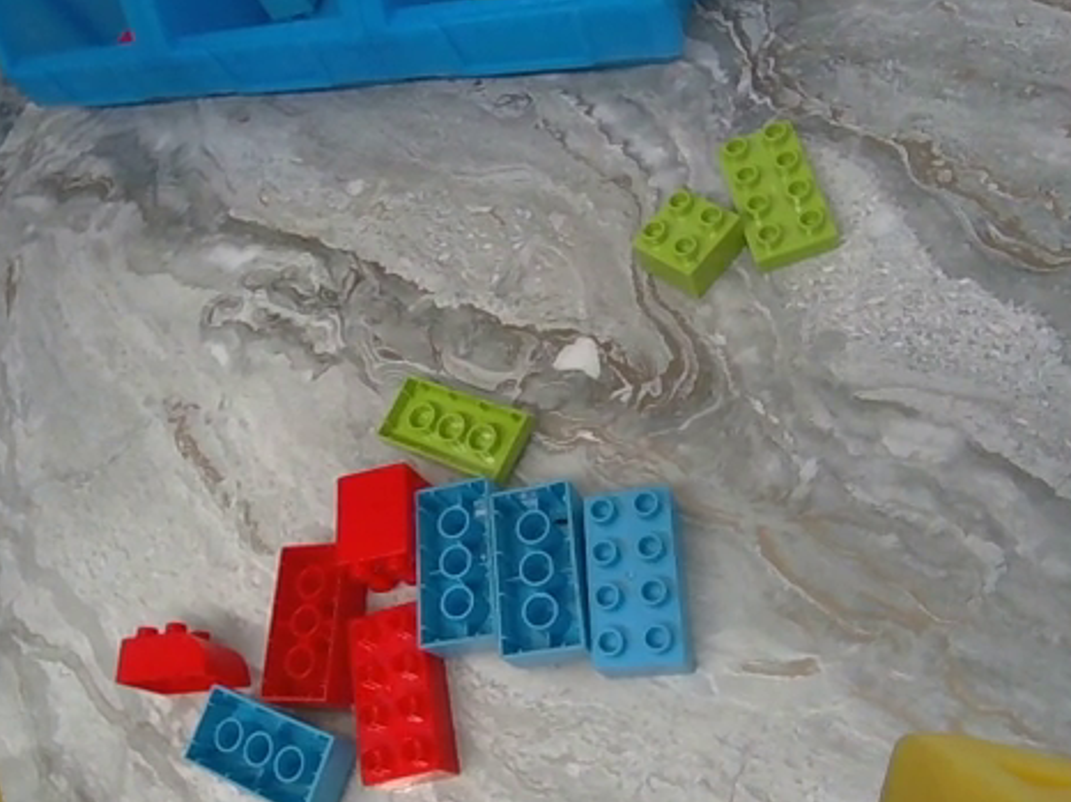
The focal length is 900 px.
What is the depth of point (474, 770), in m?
0.328
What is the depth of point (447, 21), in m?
0.422
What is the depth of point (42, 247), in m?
0.596
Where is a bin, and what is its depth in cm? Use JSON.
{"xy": [387, 44], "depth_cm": 44.9}
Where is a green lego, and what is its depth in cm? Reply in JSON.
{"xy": [458, 423], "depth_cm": 38.3}
